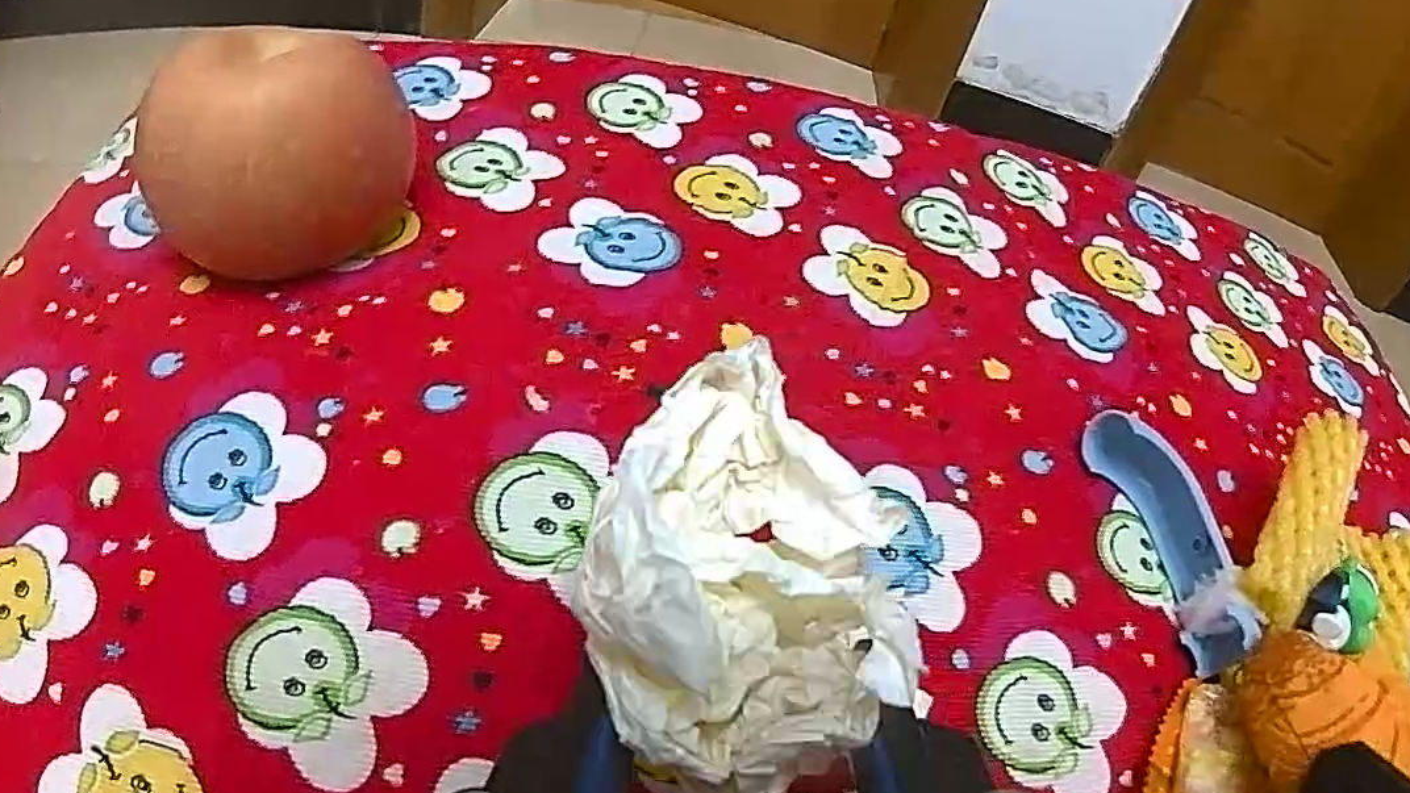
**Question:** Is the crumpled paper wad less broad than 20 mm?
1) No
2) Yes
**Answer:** 1) No

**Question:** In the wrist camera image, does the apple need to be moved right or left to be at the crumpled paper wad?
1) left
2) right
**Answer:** 2) right

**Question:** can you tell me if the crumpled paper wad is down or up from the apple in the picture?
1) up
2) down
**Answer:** 2) down

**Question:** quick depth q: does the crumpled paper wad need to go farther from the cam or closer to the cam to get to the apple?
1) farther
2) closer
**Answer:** 1) farther

